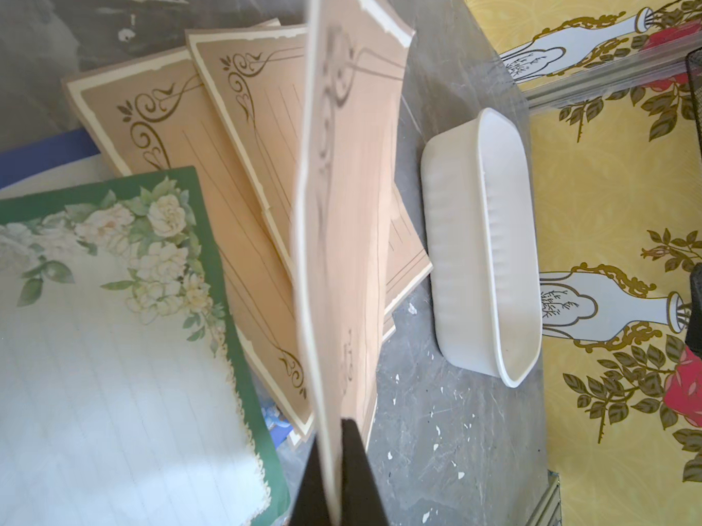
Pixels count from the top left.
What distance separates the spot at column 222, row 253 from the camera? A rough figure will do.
155 mm.

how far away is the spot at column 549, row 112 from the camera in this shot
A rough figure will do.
I'd estimate 773 mm.

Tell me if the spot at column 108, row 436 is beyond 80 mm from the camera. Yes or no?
yes

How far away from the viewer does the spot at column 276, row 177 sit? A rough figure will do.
Maybe 179 mm.

